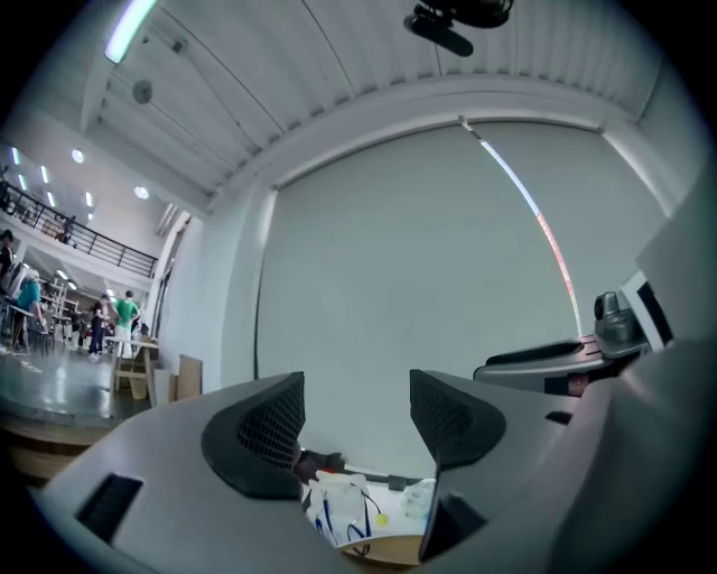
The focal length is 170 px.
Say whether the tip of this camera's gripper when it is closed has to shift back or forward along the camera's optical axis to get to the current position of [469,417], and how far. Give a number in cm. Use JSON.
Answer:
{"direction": "back", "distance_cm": 6.6}

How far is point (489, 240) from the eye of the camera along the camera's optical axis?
62.7 centimetres

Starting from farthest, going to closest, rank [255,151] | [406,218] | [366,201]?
[255,151], [366,201], [406,218]

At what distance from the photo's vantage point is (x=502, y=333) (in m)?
0.523

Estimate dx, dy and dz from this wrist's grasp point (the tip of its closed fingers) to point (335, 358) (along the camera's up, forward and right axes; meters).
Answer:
(-0.284, 0.679, -0.108)

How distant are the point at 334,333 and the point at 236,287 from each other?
76.2 cm

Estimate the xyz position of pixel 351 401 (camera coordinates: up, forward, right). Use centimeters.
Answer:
(-52.2, 69.9, -2.3)

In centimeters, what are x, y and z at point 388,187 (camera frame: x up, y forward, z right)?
(61.3, 92.6, 19.3)

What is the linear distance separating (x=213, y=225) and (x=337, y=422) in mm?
2172

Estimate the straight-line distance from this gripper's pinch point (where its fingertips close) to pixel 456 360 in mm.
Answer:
642

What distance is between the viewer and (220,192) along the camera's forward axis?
1.529 meters

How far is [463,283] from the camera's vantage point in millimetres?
638

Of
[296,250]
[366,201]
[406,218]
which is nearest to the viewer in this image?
[406,218]

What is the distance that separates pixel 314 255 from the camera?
1.020 meters

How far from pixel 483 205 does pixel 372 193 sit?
0.628 metres

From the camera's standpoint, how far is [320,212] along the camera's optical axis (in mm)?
1104

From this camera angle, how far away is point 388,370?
675mm

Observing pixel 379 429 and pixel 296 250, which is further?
pixel 296 250

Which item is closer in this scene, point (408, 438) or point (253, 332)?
point (408, 438)

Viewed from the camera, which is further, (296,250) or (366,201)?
(296,250)

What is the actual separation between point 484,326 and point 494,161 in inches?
37.46

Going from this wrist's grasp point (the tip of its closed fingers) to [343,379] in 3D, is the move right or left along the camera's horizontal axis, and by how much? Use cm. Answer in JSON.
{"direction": "left", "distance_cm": 6.8}

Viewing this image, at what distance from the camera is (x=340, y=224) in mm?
998

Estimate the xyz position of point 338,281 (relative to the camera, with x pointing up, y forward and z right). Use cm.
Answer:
(3.8, 89.3, -9.2)

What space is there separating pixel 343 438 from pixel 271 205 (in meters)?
1.849

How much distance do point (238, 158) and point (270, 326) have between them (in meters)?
1.806

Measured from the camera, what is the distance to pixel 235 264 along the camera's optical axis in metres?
1.031
